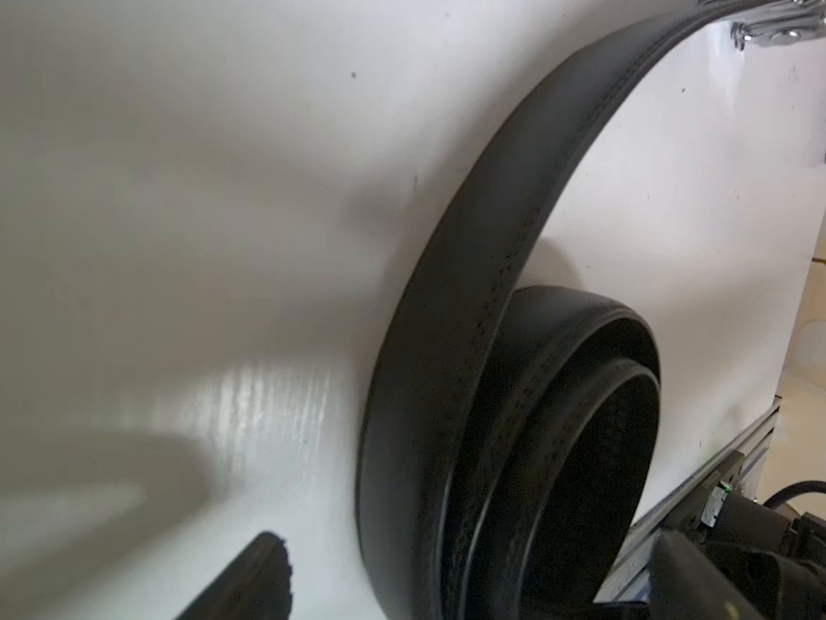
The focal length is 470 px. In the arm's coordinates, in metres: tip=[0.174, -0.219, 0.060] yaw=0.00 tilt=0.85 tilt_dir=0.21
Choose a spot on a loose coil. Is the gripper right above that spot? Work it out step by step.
Loose coil: pixel (499, 427)
Going straight down, the gripper lands at: (339, 452)
Error right in the image ≈ 0.025 m
Error up in the image ≈ 0.010 m
Image right, in the arm's axes = (cos(yaw), sin(yaw)) = (cos(0.00), sin(0.00)) = (1.000, 0.000)
Image up, in the arm's axes = (-sin(yaw), cos(yaw)) = (0.000, 1.000)
Move = error right × image right + error up × image up = 0.025 × (1.000, 0.000) + 0.010 × (0.000, 1.000) = (0.025, 0.010) m
Target = tip + move = (0.174, -0.219) + (0.025, 0.010) = (0.199, -0.209) m
Distance to move = √(0.025² + 0.010²) = 0.027 m
Lined up (within 0.02 m)? 0.027 ≥ 0.02, so no
